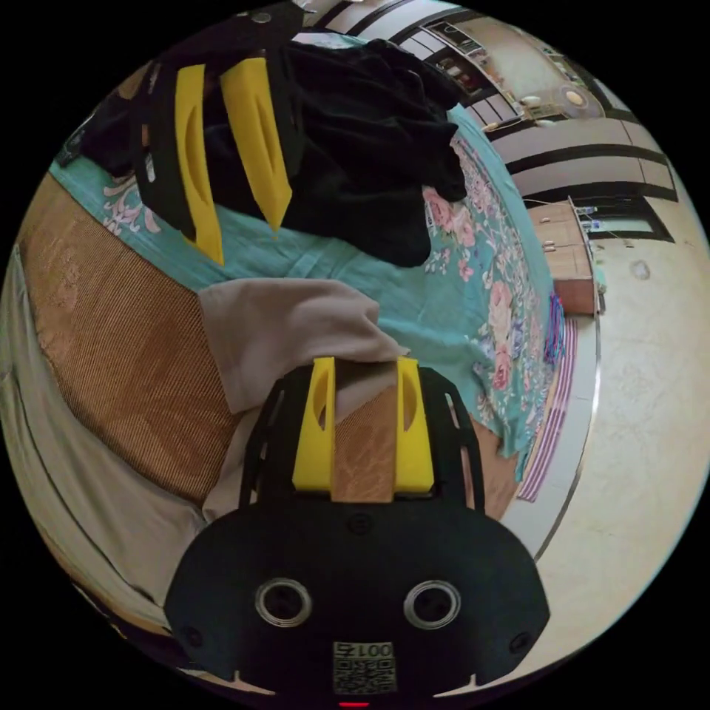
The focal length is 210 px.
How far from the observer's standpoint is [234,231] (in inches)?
7.38

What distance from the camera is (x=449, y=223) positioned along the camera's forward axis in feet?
1.228

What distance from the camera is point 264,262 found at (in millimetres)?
216

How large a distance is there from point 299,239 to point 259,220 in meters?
0.056

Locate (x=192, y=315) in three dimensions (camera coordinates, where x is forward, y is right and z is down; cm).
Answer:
(17.8, -17.8, -5.4)

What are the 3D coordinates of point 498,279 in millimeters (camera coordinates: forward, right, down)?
(548, 451, -275)

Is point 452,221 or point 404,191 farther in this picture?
point 452,221

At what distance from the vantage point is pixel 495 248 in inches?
20.75

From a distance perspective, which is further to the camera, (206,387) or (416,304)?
(416,304)

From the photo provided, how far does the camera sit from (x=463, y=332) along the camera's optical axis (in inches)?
16.98

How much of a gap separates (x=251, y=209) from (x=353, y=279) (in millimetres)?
166

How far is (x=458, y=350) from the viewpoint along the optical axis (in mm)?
425

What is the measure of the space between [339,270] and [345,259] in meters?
0.018

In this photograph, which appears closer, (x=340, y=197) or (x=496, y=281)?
(x=340, y=197)

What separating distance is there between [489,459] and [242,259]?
3.242 feet

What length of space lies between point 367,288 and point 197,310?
0.224m

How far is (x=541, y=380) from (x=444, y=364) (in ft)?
4.399

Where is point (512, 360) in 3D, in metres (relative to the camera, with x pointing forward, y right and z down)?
(0.683, 0.603, -0.020)

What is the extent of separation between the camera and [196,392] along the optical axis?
190mm

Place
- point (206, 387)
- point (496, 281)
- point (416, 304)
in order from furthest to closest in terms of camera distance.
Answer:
point (496, 281) → point (416, 304) → point (206, 387)

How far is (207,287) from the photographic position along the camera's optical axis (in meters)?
0.175

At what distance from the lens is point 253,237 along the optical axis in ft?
0.662

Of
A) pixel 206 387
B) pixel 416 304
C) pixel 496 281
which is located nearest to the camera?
pixel 206 387
